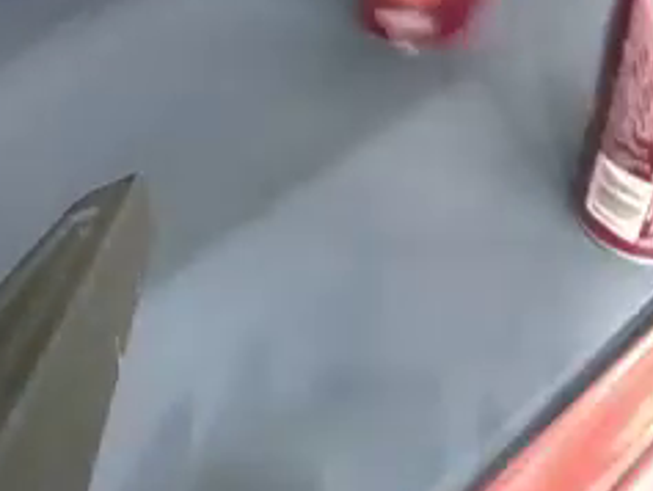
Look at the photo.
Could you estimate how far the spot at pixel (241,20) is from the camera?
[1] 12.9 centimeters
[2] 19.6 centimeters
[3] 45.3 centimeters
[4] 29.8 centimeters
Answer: [3] 45.3 centimeters
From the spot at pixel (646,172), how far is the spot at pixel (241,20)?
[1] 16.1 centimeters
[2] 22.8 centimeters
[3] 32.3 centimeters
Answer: [2] 22.8 centimeters
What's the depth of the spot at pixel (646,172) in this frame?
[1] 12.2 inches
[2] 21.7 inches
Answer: [1] 12.2 inches
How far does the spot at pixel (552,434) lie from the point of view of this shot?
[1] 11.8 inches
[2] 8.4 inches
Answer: [1] 11.8 inches
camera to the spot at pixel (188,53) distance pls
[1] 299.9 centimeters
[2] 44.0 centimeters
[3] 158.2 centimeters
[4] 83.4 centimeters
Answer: [2] 44.0 centimeters
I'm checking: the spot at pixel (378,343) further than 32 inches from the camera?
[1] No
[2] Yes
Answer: [1] No
